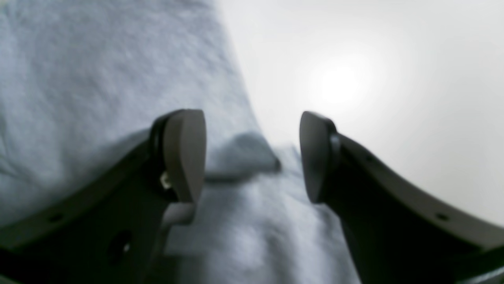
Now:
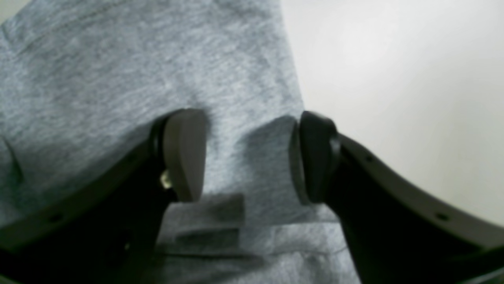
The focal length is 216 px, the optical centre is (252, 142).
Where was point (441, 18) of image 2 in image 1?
[362, 55]
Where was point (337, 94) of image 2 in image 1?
[292, 95]
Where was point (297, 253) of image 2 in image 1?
[252, 227]
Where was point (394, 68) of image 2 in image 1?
[332, 83]
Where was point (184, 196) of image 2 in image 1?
on the gripper
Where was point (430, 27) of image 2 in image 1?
[355, 59]
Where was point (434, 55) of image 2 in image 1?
[359, 78]
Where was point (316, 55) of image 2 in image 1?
[278, 66]
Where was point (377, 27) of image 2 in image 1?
[320, 54]
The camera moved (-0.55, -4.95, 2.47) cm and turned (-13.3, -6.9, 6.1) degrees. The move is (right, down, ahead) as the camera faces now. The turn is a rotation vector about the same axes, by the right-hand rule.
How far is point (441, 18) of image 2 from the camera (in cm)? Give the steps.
In image 1: (362, 55)
Lens distortion: small
With the camera's turn undone = (362, 55) rotated by (13.3, 6.9, -6.1) degrees = (402, -37)
Disparity in y = -37 - 18 = -55 px
Pixels from centre = -37 - 142 = -179 px
Depth = (focal length * move down - pixels from centre * move ahead) / disparity = (216 * (-4.95) - (-179) * 2.47) / (-55) = (-1069.2 - (-442.13)) / (-55) = -627.07 / (-55) = 11.4 cm
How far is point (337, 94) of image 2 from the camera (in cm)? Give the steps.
In image 1: (292, 95)
Lens distortion: small
With the camera's turn undone = (292, 95) rotated by (13.3, 6.9, -6.1) degrees = (316, 30)
Disparity in y = 30 - 94 = -64 px
Pixels from centre = 30 - 142 = -112 px
Depth = (focal length * move down - pixels from centre * move ahead) / disparity = (216 * (-4.95) - (-112) * 2.47) / (-64) = (-1069.2 - (-276.64)) / (-64) = -792.56 / (-64) = 12.4 cm
